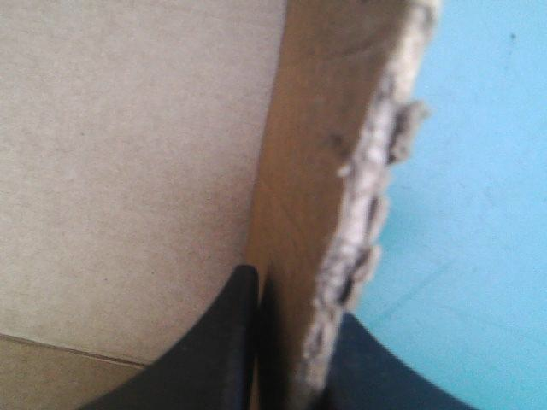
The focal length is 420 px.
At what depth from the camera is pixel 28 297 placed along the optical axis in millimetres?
178

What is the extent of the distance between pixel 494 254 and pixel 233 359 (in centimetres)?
13.1

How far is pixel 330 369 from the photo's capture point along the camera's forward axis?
7.1 centimetres

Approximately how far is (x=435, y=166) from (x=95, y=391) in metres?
0.168

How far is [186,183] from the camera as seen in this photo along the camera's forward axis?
169mm

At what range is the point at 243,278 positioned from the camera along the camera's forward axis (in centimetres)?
10.8

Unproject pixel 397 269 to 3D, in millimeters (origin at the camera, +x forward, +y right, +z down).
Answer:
(169, 50, 34)

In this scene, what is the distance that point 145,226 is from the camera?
173mm

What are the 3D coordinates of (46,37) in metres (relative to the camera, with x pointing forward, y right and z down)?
(0.160, -0.085, -0.056)

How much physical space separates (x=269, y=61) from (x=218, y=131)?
3.3 cm

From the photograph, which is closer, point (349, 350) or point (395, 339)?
point (349, 350)

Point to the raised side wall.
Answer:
[308, 170]

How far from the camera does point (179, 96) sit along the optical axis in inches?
6.42

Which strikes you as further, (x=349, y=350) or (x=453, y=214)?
(x=453, y=214)

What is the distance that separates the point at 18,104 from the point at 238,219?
3.76 inches

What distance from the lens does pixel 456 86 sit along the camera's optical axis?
15.7 cm

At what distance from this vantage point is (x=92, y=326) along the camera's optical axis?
18.0 cm
